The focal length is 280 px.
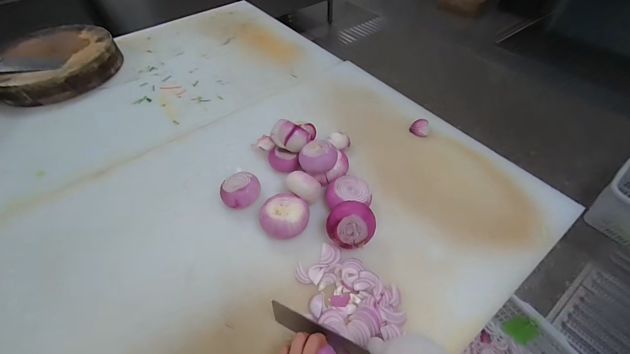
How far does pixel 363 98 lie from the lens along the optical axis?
851mm

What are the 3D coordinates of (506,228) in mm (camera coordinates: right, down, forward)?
(394, 106, 568)

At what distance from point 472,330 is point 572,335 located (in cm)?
107.8

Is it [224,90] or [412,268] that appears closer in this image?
[412,268]

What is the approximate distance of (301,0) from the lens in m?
2.49

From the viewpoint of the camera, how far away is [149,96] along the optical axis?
900 mm

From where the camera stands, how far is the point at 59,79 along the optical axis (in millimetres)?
856

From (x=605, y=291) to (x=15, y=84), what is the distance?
232.5 cm

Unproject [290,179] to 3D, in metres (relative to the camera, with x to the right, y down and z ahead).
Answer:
(-0.053, 0.005, 0.602)

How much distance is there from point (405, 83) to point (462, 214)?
63.69 inches

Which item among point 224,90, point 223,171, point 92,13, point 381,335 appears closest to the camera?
point 381,335

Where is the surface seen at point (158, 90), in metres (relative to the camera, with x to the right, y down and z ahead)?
(-0.521, -0.288, 0.921)

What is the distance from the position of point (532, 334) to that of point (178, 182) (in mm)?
1059

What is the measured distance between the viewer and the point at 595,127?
1.25 meters

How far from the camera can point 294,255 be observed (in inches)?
21.80

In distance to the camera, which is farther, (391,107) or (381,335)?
(391,107)

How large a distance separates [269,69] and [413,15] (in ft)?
5.44

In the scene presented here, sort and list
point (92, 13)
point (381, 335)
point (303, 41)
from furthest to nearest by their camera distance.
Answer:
1. point (92, 13)
2. point (303, 41)
3. point (381, 335)

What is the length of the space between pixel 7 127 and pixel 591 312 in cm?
220.1

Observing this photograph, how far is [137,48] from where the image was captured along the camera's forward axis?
3.574 feet

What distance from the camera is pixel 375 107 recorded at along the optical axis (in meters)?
0.82

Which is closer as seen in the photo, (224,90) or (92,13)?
(224,90)

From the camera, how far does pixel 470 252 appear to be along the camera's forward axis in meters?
0.55
